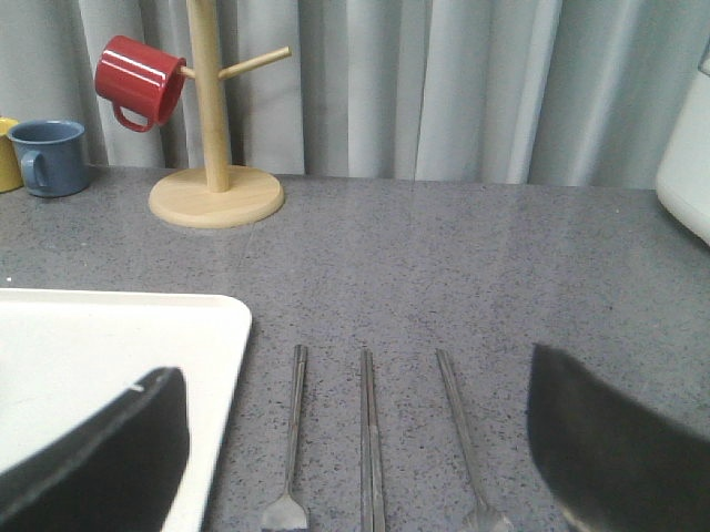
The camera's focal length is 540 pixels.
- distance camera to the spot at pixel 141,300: 17.3 inches
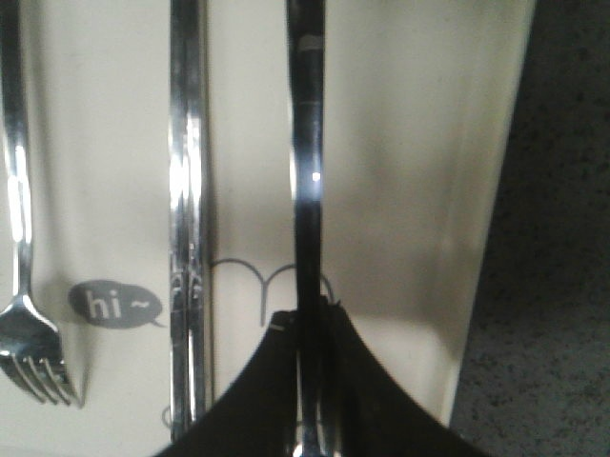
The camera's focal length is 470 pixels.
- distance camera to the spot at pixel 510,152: 5.4 inches
